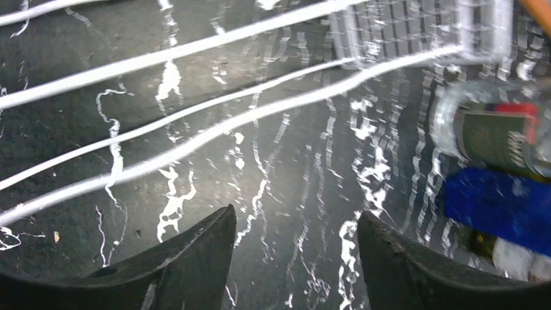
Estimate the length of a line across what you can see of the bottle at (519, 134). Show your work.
Real size ≈ 9.0 cm
Endpoints: (519, 80), (519, 171)
Size in the image = 171 - 80 = 91 px
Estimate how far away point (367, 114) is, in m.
0.321
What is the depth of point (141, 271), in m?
0.073
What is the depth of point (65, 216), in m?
0.213
